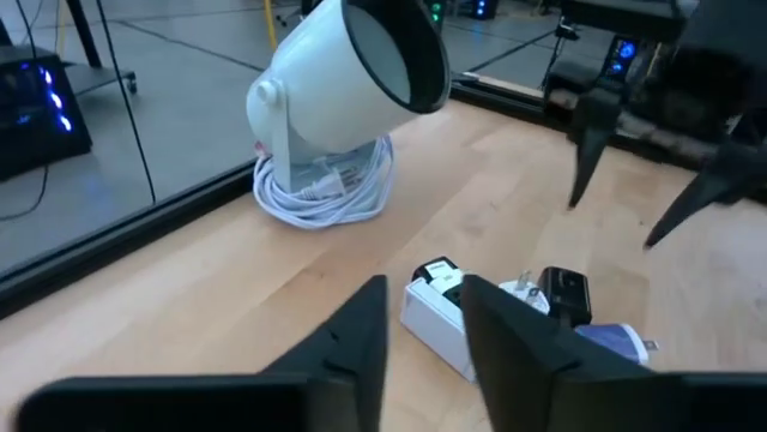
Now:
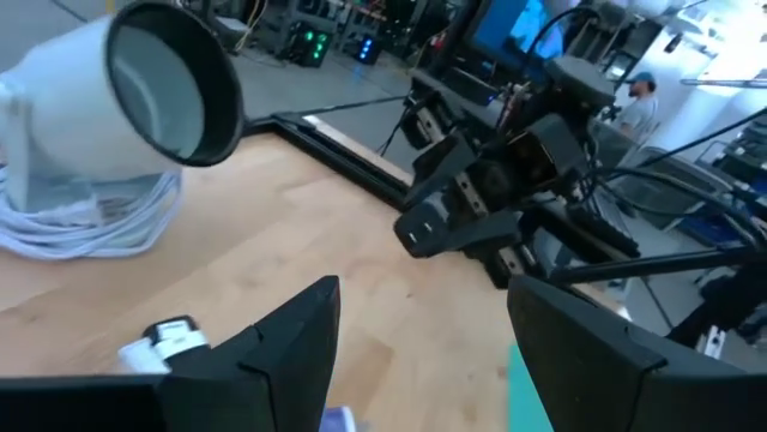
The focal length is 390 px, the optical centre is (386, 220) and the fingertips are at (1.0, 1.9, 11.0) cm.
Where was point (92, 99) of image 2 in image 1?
[345, 72]
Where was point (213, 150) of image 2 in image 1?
[428, 100]
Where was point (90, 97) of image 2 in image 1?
[343, 72]
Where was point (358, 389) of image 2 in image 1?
[626, 316]
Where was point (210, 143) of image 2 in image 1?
[419, 97]
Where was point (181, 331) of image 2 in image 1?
[446, 270]
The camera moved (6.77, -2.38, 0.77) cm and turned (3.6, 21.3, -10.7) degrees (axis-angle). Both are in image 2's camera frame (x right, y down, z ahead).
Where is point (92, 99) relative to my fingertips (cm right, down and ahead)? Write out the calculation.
Match in image 1: (345, 72)
Lens distortion: small
Without the rotation = (345, 72) rotated by (-3.6, -21.3, 10.7) degrees = (219, 66)
Shift in x = 219 - 92 = 127 px
Pixels from centre = 219 - 386 = -167 px
Depth = (focal length * move right - pixels from centre * move ahead) / shift = (390 * 6.77 - (-167) * 0.77) / 127 = (2640.3 - (-128.59)) / 127 = 2768.89 / 127 = 21.8 cm
Right of the camera ≈ -16.7 cm
Down from the camera ≈ -6.9 cm
Offset = (right, down, depth) - fingertips = (-16.7, -6.9, 21.8) - (1.0, 1.9, 11.0) = (-17.7, -8.8, 10.8) cm
Between the fingers? no
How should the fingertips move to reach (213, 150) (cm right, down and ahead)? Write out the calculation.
Match in image 1: (428, 100)
Lens distortion: small
Without the rotation = (428, 100) rotated by (-3.6, -21.3, 10.7) degrees = (302, 121)
Shift in x = 302 - 213 = 89 px
Pixels from centre = 302 - 386 = -84 px
Depth = (focal length * move right - pixels from centre * move ahead) / shift = (390 * 6.77 - (-84) * 0.77) / 89 = (2640.3 - (-64.68)) / 89 = 2704.98 / 89 = 30.4 cm
Right of the camera = (x - centre x) * depth / focal length = (213 - 386) * 30.4 / 390 = -13.5 cm
Down from the camera = (y - centre y) * depth / focal length = (150 - 220) * 30.4 / 390 = -5.5 cm
Offset = (right, down, depth) - fingertips = (-13.5, -5.5, 30.4) - (1.0, 1.9, 11.0) = (-14.5, -7.4, 19.4) cm
Between the fingers? no
